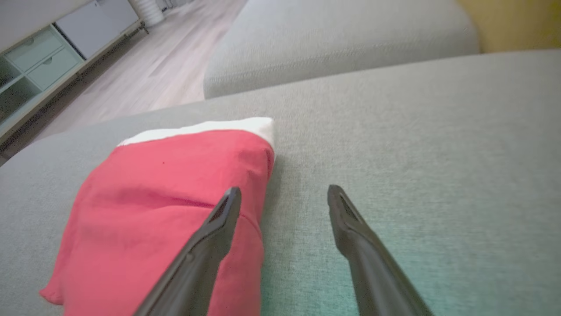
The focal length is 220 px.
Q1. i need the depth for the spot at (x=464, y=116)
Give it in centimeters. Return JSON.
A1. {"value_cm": 17.7}

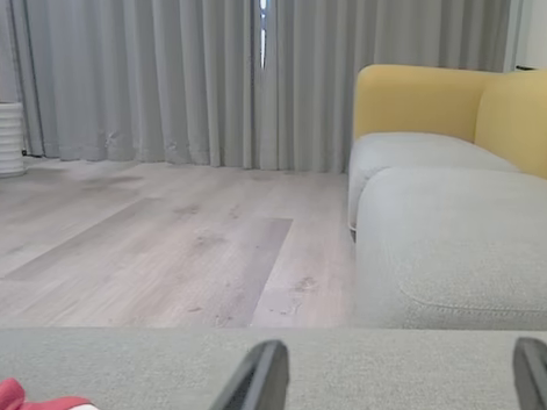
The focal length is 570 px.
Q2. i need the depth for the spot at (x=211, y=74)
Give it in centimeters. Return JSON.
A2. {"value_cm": 380.7}

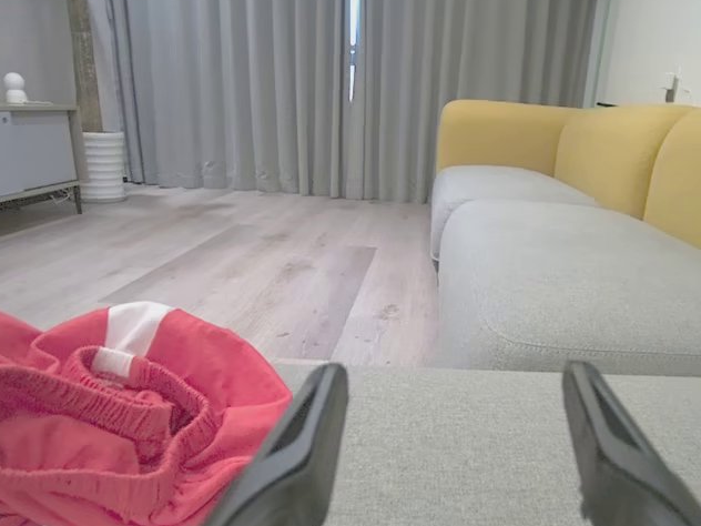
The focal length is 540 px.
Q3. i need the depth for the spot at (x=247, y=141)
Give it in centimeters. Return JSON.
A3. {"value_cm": 382.4}

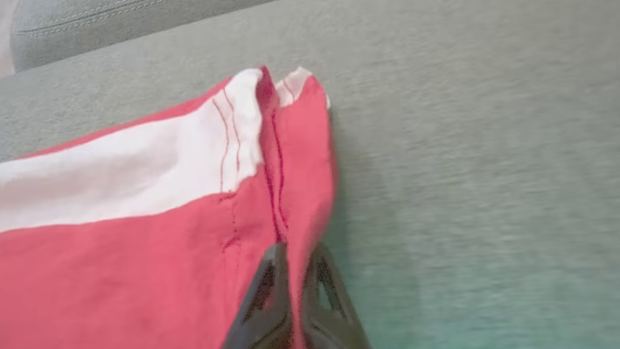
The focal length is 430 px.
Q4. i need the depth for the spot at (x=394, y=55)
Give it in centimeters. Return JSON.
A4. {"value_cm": 18.0}

